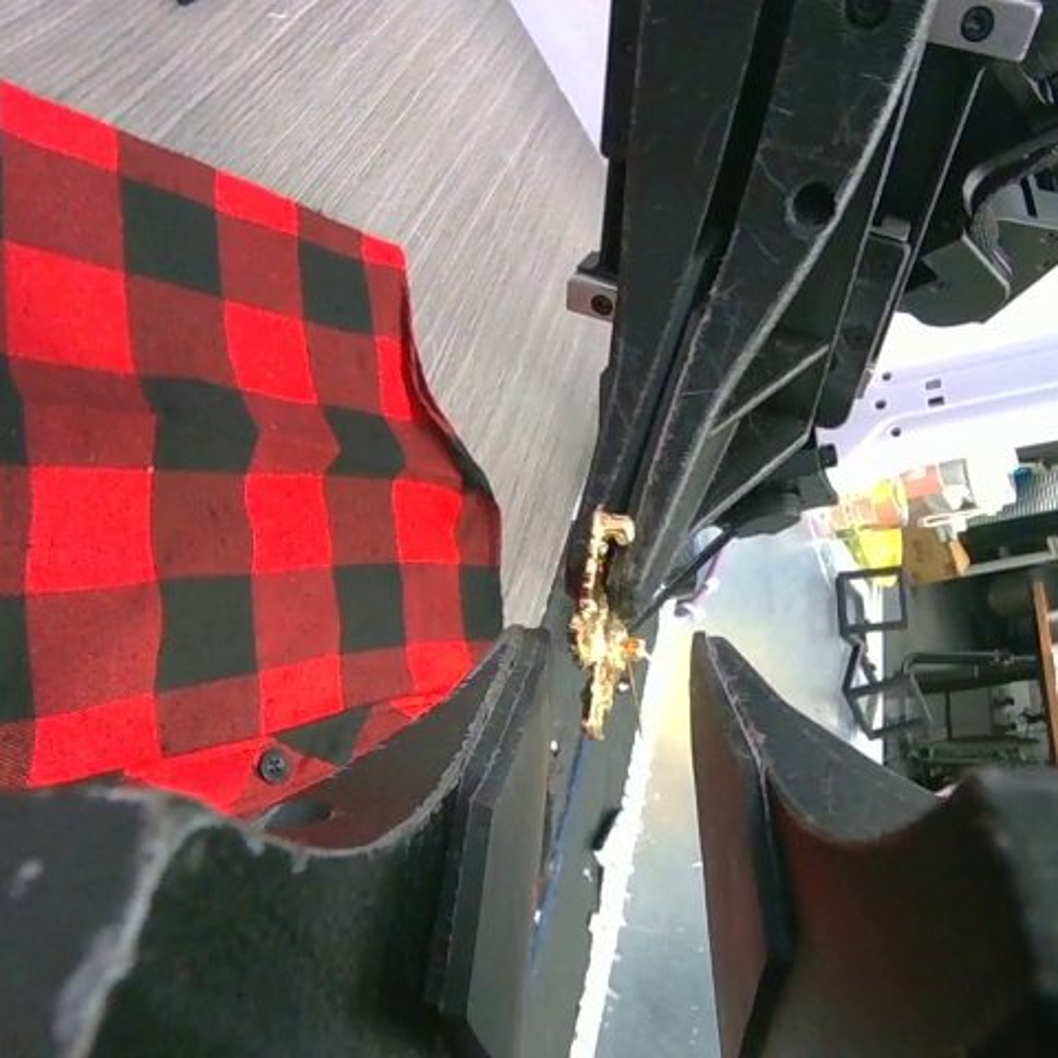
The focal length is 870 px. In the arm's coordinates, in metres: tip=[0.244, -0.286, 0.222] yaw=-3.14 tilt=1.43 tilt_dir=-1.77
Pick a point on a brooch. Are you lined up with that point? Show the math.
Brooch: pixel (598, 629)
Going straight down, the gripper lands at: (34, 763)
Gap right in the picture ≈ 0.001 m
Gap up in the picture ≈ 0.004 m
Picture right, in the arm's axes = (cos(yaw), sin(yaw)) = (cos(-3.14), sin(-3.14)) = (-1.000, -0.002)
Picture up, in the arm's axes = (-sin(yaw), cos(yaw)) = (0.002, -1.000)
Move = gap right × picture right + gap up × picture up = 0.001 × (-1.000, -0.002) + 0.004 × (0.002, -1.000) = (-0.001, -0.004) m
Goal = tip + move = (0.244, -0.286) + (-0.001, -0.004) = (0.243, -0.290) m
Distance to move = √((-0.001)² + (-0.004)²) = 0.004 m
Lined up (within 0.02 m)? 0.004 < 0.02, so yes
